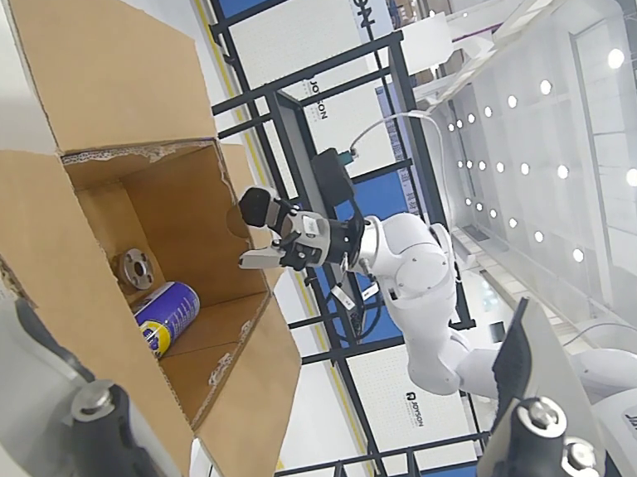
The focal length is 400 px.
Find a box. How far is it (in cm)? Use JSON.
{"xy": [134, 110], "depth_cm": 34.3}
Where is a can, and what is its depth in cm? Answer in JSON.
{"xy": [163, 316], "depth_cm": 47.4}
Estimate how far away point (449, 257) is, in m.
0.539
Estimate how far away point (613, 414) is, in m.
0.441
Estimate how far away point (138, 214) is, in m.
0.568
